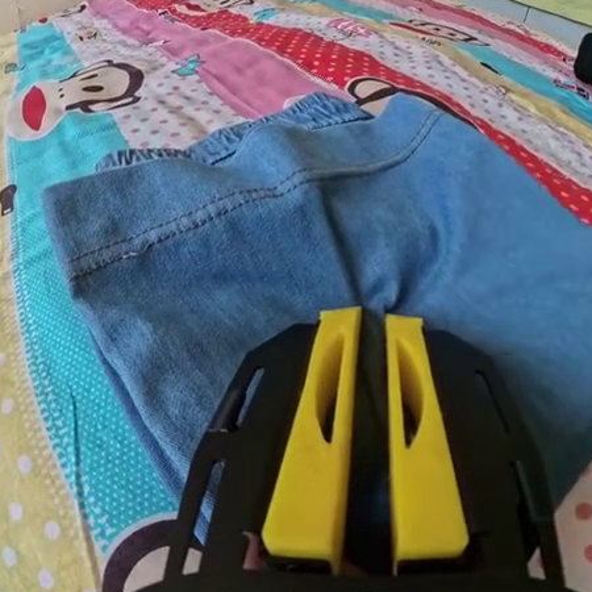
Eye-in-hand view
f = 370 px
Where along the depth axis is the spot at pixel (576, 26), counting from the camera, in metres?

1.389 m

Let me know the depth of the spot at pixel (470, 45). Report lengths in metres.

0.679 m

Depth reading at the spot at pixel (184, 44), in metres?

0.603 m

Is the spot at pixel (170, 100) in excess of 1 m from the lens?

Nope

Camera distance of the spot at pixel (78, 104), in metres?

0.421 m

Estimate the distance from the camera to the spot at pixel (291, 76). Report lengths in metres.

0.473 m

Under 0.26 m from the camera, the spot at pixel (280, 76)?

Nope

